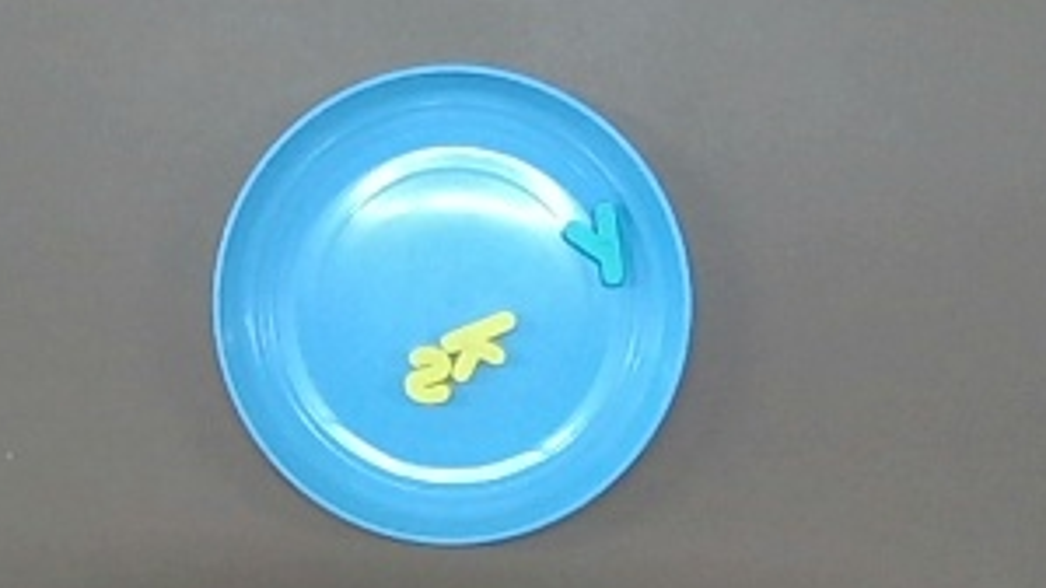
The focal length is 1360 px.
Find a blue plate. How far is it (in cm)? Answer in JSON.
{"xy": [453, 271], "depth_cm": 57.9}
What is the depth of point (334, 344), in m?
0.58
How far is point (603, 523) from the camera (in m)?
0.59
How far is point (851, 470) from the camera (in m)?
0.59
